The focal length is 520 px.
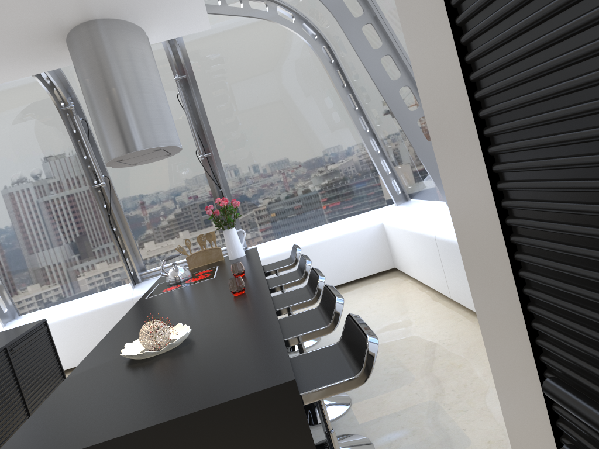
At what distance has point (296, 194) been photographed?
21.2ft

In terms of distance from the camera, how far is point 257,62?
19.1 feet

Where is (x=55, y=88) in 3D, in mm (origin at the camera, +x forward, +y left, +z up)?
(5381, 2534, 1411)

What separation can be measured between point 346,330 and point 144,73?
9.02 ft

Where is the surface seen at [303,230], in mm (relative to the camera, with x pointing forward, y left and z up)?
(6644, -56, -79)

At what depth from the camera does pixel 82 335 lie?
592cm

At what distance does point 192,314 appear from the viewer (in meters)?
2.98

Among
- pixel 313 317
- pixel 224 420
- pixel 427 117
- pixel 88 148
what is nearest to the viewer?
pixel 427 117

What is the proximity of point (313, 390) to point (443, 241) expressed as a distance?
2.79m

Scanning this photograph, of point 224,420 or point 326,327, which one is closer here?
point 224,420

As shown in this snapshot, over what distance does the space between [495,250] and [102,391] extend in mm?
1666

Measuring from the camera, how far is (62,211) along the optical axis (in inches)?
237

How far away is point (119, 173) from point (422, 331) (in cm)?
386

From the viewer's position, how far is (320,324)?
2478 mm

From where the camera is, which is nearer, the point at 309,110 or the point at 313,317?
the point at 313,317

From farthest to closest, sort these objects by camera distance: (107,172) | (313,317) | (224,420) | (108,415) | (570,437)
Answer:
1. (107,172)
2. (313,317)
3. (108,415)
4. (224,420)
5. (570,437)

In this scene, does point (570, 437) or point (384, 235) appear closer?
point (570, 437)

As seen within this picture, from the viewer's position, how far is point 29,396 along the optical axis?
3950mm

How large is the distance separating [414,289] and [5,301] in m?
4.78

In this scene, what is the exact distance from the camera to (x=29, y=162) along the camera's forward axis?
5.76 m

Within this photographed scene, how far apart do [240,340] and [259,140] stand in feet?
13.9

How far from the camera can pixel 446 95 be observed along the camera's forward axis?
98cm

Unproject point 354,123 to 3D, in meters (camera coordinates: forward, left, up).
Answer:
(6.07, -0.64, 1.18)
